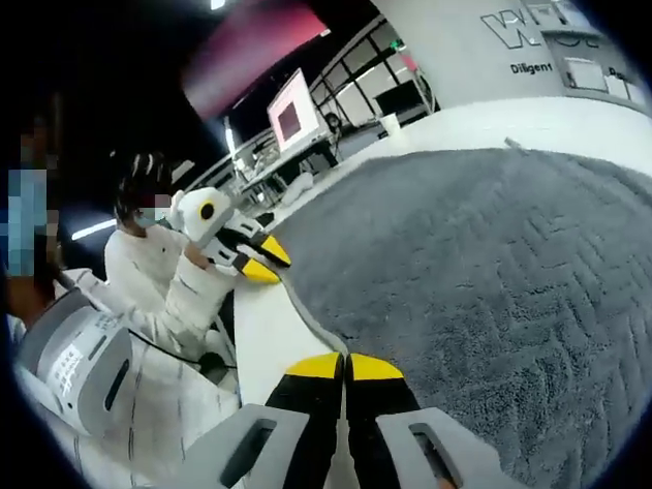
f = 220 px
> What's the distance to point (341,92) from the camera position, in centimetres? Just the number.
417
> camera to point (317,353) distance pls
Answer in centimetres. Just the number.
14
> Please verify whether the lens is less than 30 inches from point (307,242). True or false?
true
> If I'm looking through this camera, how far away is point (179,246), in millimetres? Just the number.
820
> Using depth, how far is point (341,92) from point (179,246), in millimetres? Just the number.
4949
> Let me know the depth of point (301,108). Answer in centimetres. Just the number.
62
